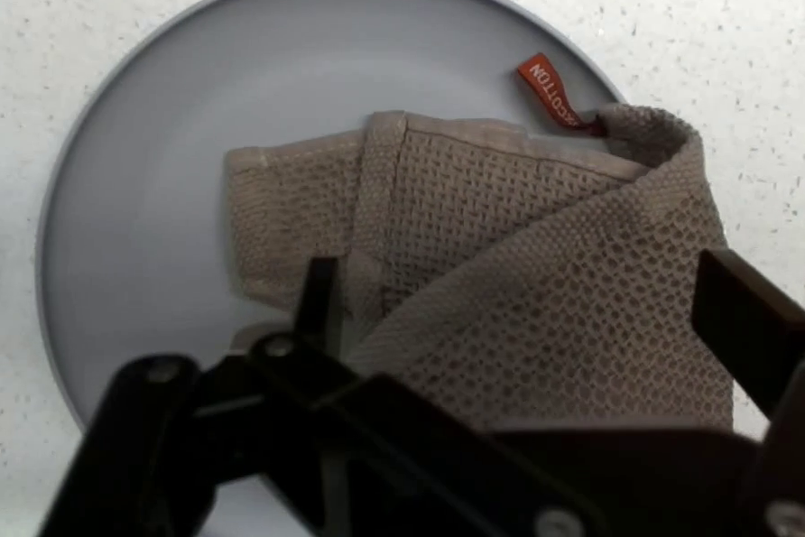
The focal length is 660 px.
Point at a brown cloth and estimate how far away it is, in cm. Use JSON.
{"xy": [514, 240], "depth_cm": 22.0}
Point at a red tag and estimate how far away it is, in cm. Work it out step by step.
Position in the image: (538, 73)
Endpoints: (527, 60), (586, 132)
Span in the image = sqrt((586 - 527)^2 + (132 - 60)^2) = 93 px
Actual span: about 3.6 cm
Distance from the camera = focal length * actual span / span in the image = 660 * 3.6 / 93 = 25.5 cm
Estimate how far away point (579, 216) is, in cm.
21.8
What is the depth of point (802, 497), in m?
0.07
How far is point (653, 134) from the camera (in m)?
0.24
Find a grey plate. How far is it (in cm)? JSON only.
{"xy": [329, 43], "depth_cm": 26.4}
